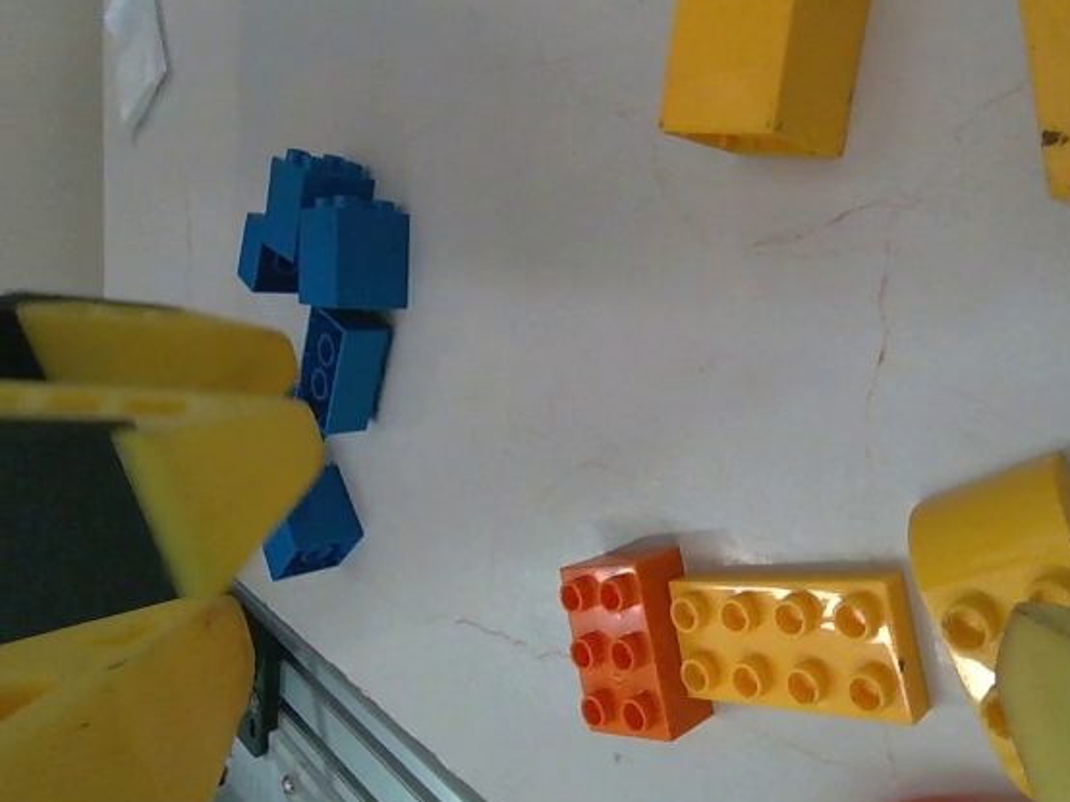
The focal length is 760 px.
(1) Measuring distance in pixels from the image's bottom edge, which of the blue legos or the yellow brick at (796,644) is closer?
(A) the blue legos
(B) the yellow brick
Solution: B
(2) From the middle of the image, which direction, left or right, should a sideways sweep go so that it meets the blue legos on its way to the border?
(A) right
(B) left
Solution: B
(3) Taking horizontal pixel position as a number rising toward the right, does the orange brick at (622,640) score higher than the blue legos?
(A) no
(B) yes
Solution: B
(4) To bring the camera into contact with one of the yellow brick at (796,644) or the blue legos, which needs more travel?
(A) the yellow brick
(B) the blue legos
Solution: B
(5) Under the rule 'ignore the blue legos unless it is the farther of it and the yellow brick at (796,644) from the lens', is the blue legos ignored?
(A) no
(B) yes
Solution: A
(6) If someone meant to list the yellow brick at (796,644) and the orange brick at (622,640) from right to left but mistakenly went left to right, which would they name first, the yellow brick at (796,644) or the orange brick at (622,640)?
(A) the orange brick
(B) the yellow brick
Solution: A
